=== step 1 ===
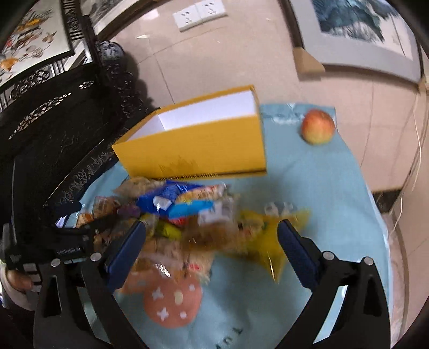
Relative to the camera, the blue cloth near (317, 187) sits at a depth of 0.230 m.
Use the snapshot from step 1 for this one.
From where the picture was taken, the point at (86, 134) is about 0.438 m away.
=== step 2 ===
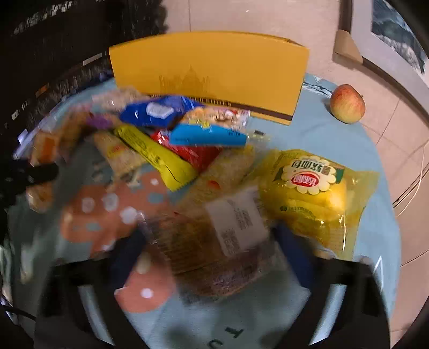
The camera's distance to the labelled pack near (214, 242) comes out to 0.084 m.
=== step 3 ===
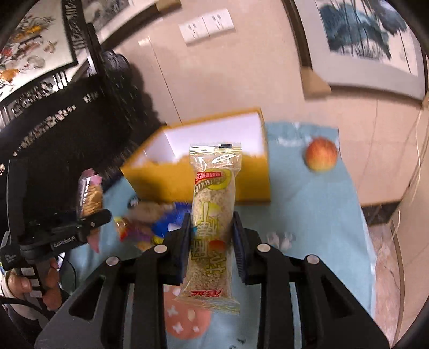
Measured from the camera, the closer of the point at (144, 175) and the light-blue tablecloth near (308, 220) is the light-blue tablecloth near (308, 220).
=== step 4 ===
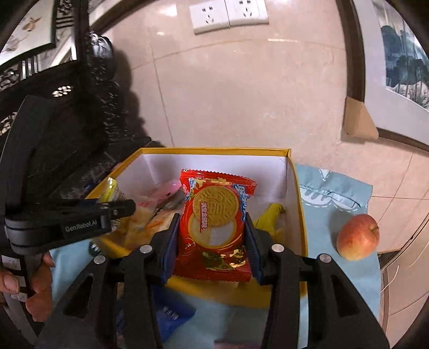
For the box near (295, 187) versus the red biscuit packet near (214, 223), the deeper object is the box.
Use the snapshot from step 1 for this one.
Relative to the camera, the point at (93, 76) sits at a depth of 0.423 m.
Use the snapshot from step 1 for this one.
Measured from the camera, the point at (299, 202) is 0.224 m away.
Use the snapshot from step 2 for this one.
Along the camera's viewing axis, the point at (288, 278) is 0.097 m out.
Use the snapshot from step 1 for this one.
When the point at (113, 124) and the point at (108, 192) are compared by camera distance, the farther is the point at (113, 124).
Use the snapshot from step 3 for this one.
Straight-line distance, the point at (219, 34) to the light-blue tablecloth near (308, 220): 0.558 m.
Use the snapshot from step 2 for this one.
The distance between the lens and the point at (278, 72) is 0.163 m.
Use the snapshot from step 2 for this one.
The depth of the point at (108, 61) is 0.345 m.
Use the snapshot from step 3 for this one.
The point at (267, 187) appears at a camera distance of 0.278 m.
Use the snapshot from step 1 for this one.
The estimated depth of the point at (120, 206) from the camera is 0.307 m.
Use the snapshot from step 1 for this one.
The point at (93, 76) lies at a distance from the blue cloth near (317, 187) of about 0.775 m.
